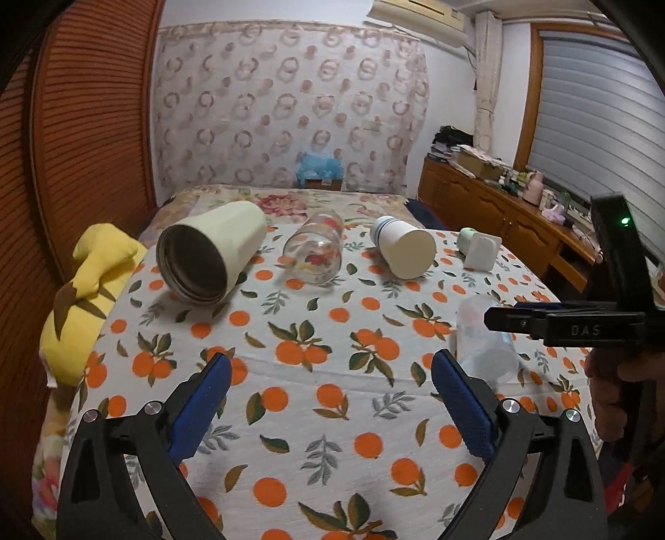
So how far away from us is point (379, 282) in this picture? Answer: Approximately 31.7 centimetres.
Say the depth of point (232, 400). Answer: Roughly 17.0 centimetres.
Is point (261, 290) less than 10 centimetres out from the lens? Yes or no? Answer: no
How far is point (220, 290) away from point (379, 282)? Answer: My estimate is 18.9 centimetres.
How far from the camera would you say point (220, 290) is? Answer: Roughly 24.9 centimetres from the viewpoint.
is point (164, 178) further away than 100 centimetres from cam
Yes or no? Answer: yes
